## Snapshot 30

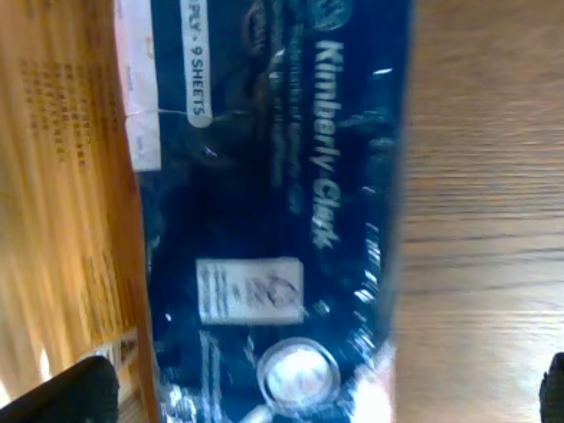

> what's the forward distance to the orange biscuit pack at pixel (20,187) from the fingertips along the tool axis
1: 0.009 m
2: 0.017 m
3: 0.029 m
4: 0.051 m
3: 0.029 m
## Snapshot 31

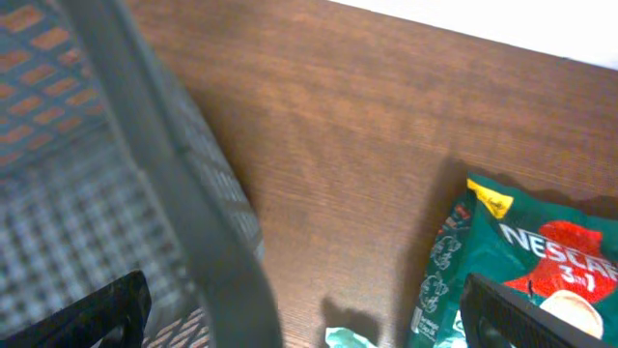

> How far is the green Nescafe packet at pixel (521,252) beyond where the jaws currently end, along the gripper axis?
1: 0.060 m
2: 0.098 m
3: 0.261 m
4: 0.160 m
4: 0.160 m
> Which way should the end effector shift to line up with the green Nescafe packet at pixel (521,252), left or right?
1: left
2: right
2: right
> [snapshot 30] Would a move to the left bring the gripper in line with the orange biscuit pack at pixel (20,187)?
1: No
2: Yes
2: Yes
